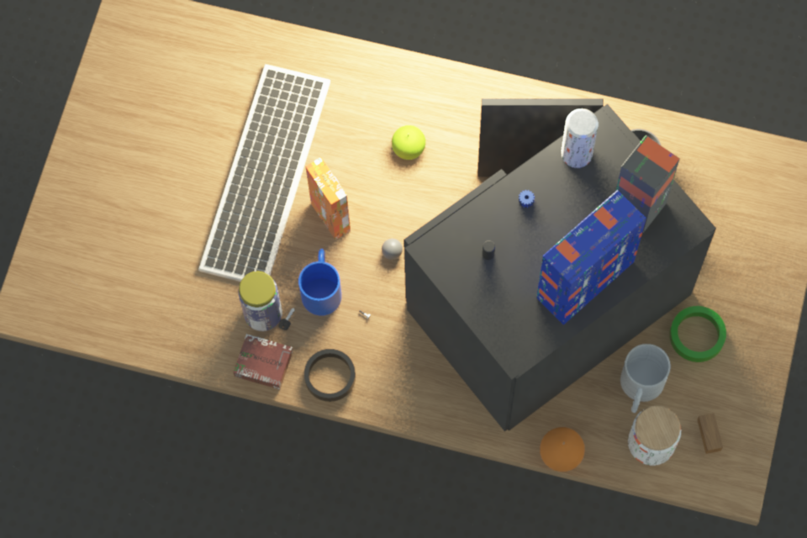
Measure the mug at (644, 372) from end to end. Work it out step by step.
Physical span ≈ 11.0 cm
Edges: (633, 402), (655, 346)
Span in the image = √((655 − 633)² + (402 − 346)²) = 60 px
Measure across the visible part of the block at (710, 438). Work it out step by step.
Physical span ≈ 6.9 cm
Edges: (705, 414), (714, 452)
Span in the image = √((714 − 705)² + (452 − 414)²) = 39 px
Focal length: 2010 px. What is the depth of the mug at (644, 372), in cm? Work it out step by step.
Distance = focal length × physical span / span in the image = 2010 × 11.0 / 60 = 368.5 cm
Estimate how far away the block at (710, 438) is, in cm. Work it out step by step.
Distance = focal length × physical span / span in the image = 2010 × 6.9 / 39 = 355.6 cm
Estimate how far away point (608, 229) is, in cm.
318.1
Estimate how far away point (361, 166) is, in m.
3.797
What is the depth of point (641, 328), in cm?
365.0
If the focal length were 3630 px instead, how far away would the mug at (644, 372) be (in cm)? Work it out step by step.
Distance = focal length × physical span / span in the image = 3630 × 11.0 / 60 = 665.5 cm
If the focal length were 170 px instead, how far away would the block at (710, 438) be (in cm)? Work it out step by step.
Distance = focal length × physical span / span in the image = 170 × 6.9 / 39 = 30.1 cm
